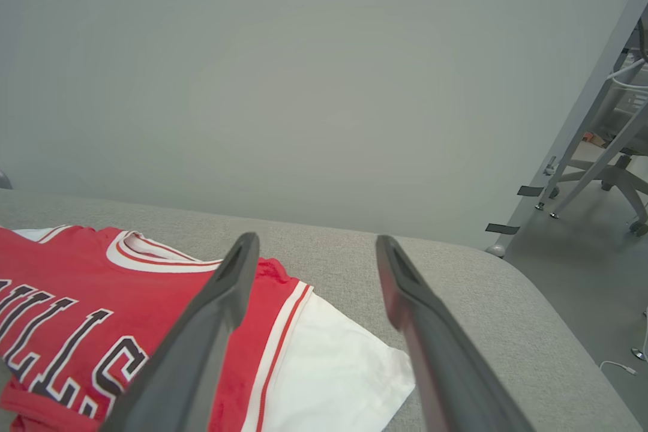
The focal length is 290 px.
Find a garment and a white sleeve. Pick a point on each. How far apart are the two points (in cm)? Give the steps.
Garment: at (75, 293), depth ~ 21.1 cm
White sleeve: at (342, 387), depth ~ 22.5 cm
Gap in the image plane ~ 21.1 cm
Depth gap = 22.5 - 21.1 = 1.4 cm
Straight-line distance = sqrt(gap in the image plane**2 + depth gap**2) = sqrt(21.1**2 + 1.4**2) = 21.1 cm
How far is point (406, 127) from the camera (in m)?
0.518
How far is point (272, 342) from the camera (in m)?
0.228
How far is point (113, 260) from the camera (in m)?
0.274
